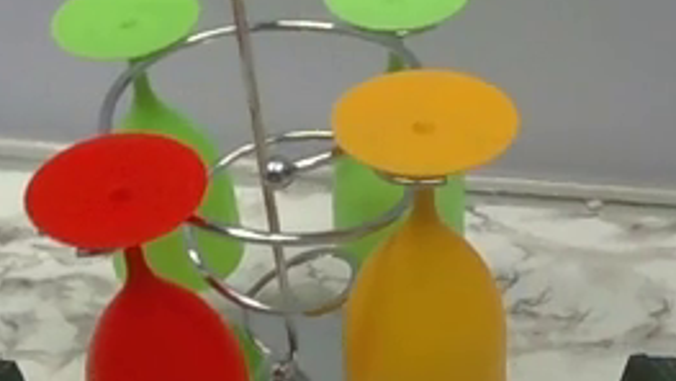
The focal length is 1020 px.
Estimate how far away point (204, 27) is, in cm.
74.3
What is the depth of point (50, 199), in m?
0.412
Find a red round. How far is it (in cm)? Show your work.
Position in the image: (114, 194)
Edges: (26, 191), (204, 191)
Size in the image = 204 − 26 = 178 px
True size ≈ 7.3 cm
Distance from the camera = focal length × true size / size in the image = 1020 × 7.3 / 178 = 41.8 cm
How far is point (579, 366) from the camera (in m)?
0.648
